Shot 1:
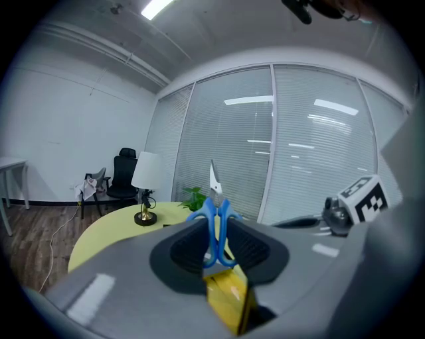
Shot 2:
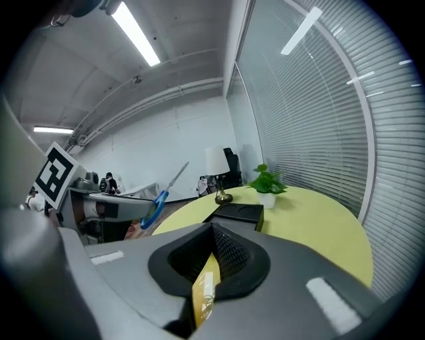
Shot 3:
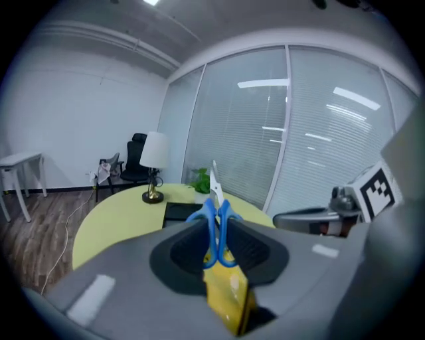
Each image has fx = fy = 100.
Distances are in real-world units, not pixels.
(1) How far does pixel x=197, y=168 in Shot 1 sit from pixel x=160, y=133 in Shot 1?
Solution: About 1061 mm, straight-line.
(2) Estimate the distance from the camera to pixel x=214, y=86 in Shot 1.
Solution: Roughly 1090 mm from the viewpoint.
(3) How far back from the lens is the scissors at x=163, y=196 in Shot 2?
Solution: Roughly 172 mm.
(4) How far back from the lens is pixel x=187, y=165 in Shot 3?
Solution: Pixel x=187, y=165 in Shot 3 sits about 1296 mm away.
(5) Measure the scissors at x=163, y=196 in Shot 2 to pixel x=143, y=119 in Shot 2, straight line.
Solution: Close to 3316 mm.
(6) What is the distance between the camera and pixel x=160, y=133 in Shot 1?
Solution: 1548 mm.
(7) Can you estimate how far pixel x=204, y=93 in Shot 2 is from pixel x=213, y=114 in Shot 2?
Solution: Looks like 689 mm.
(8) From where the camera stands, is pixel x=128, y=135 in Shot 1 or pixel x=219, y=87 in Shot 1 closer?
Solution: Going with pixel x=219, y=87 in Shot 1.
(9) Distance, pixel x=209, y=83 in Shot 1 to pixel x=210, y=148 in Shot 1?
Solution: My estimate is 963 mm.
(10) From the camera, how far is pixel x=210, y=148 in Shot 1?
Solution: About 1043 mm from the camera.
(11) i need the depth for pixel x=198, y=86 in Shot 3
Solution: Approximately 1155 mm.
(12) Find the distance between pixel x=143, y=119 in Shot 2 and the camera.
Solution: Maybe 2385 mm.
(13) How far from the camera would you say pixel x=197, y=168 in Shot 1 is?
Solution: Close to 1102 mm.
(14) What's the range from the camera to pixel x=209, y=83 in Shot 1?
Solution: 1132 mm, roughly.
